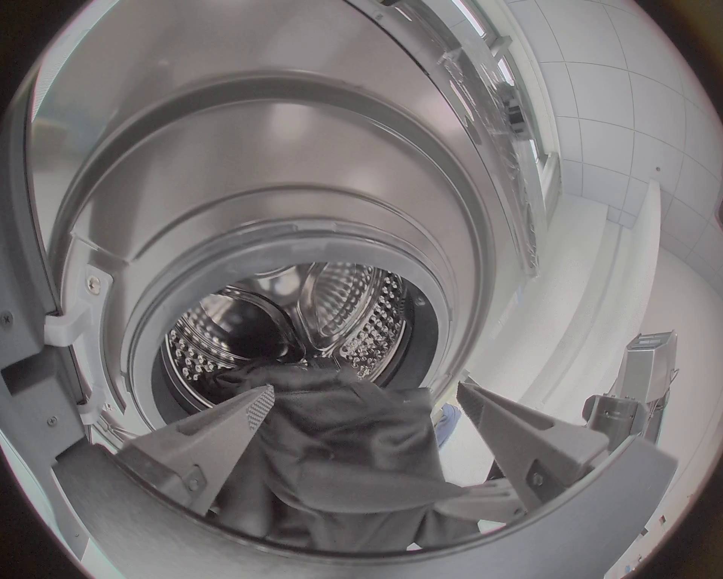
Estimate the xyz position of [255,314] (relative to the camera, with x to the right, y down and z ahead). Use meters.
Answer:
(-0.233, 0.056, 0.401)

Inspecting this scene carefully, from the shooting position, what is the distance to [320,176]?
9.2 cm

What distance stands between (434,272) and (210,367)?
1.542 ft

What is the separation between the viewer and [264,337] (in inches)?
17.34

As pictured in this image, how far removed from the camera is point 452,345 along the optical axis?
242 millimetres

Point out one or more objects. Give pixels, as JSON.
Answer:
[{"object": "garment", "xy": [338, 452]}]

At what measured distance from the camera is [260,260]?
0.090m

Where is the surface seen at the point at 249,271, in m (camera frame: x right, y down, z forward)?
(-0.055, -0.009, 0.089)

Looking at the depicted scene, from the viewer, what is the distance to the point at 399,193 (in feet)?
0.384

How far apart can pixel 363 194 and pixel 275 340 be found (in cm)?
44.8

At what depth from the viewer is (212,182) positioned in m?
0.069

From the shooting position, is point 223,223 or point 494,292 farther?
point 494,292

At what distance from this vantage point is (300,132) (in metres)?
0.076

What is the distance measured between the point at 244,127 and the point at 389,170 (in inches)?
3.20

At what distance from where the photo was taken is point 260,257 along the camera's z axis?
0.089 m

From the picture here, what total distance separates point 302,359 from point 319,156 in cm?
52.1

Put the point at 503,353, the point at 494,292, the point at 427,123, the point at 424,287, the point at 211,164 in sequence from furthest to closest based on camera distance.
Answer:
the point at 503,353 → the point at 494,292 → the point at 424,287 → the point at 427,123 → the point at 211,164
